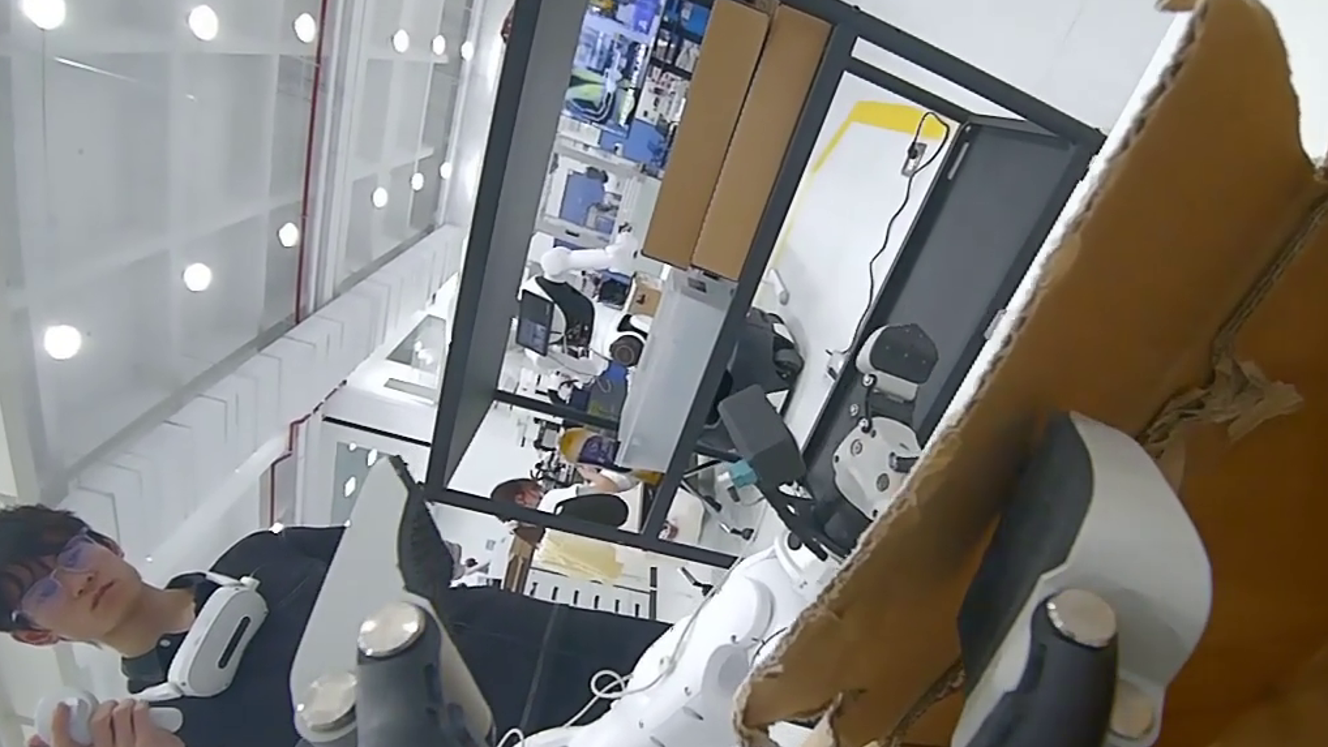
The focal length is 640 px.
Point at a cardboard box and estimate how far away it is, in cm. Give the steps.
Position in the image: (732, 46)
Edge pixels: (667, 262), (744, 5)
Span in pixels = √((744 - 667)² + (262 - 5)²) = 268 px
True span ≈ 30.3 cm
Depth = focal length × true span / span in pixels = 640 × 30.3 / 268 = 72.4 cm
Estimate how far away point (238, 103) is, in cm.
400.3
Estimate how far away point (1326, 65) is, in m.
0.310
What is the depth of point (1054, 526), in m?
0.087
